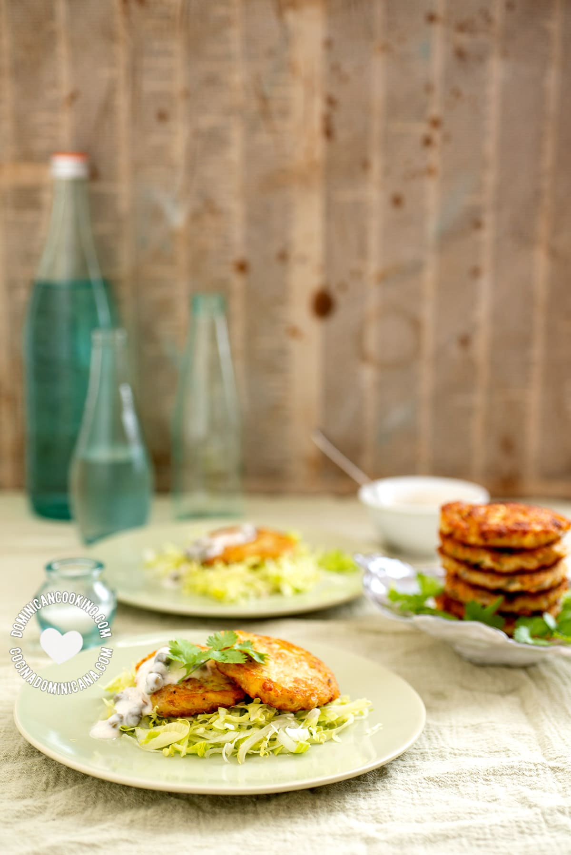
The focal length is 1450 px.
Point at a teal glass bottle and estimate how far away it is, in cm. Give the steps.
Location: (60, 338)
Endpoints: (44, 515), (78, 153)
Span in the image = √((78 − 44)² + (515 − 153)²) = 364 px
Physical span ≈ 32.9 cm
Distance from the camera = focal length × physical span ÷ span in the image = 1450 × 32.9 ÷ 364 = 131.1 cm
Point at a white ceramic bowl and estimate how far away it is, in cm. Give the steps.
Location: (415, 508)
Endpoints: (372, 518), (487, 490)
Span in the image = √((487 − 372)² + (518 − 490)²) = 118 px
Physical span ≈ 9.8 cm
Distance from the camera = focal length × physical span ÷ span in the image = 1450 × 9.8 ÷ 118 = 120.4 cm
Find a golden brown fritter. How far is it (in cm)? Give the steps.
Location: (461, 608)
Endpoints: (437, 605), (556, 615)
Span in the image = √((556 − 437)² + (615 − 605)²) = 119 px
Physical span ≈ 8.0 cm
Distance from the camera = focal length × physical span ÷ span in the image = 1450 × 8.0 ÷ 119 = 97.5 cm
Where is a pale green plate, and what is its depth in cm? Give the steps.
Location: (212, 772)
Endpoints: (17, 724), (421, 731)
Span in the image = √((421 − 17)² + (731 − 724)²) = 404 px
Physical span ≈ 22.7 cm
Distance from the camera = focal length × physical span ÷ span in the image = 1450 × 22.7 ÷ 404 = 81.5 cm
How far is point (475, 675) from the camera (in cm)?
95.7
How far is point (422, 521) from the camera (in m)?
1.162
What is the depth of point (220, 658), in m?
0.831
